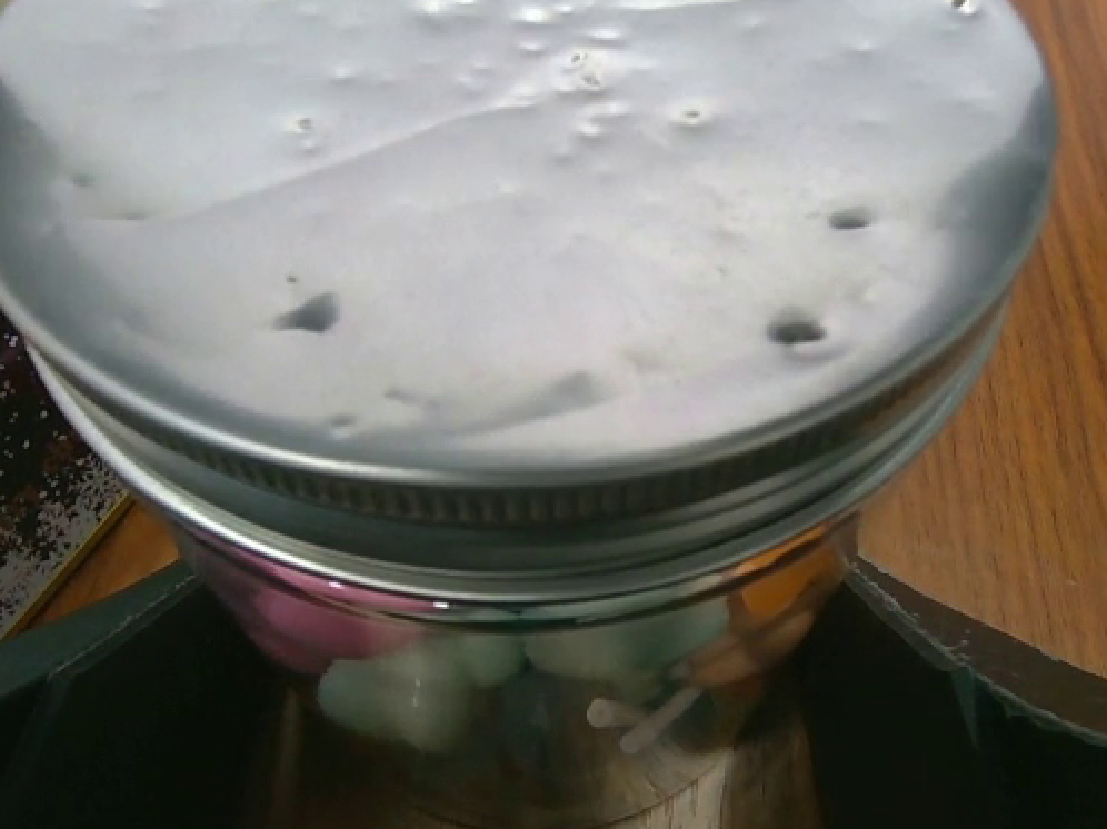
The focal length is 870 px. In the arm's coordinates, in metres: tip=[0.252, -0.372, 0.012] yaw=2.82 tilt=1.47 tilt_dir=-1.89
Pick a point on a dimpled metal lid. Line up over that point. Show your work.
Dimpled metal lid: pixel (434, 176)
Going straight down, the gripper lands at: (537, 547)
Offset right in the image ≈ -0.001 m
Offset up in the image ≈ -0.017 m (measured in the arm's xy plane; from this camera angle, the point appears above the landing spot)
Image right, in the arm's axes = (cos(yaw), sin(yaw)) = (cos(2.82), sin(2.82)) = (-0.949, 0.316)
Image up, in the arm's axes = (-sin(yaw), cos(yaw)) = (-0.316, -0.949)
Move = offset right × image right + offset up × image up = -0.001 × (-0.949, 0.316) + (-0.017) × (-0.316, -0.949) = (0.006, 0.016) m
Target = tip + move = (0.252, -0.372) + (0.006, 0.016) = (0.258, -0.356) m
Length of the move = √(0.006² + 0.016²) = 0.017 m
Already lined up (within 0.02 m)? 0.017 < 0.02, so yes
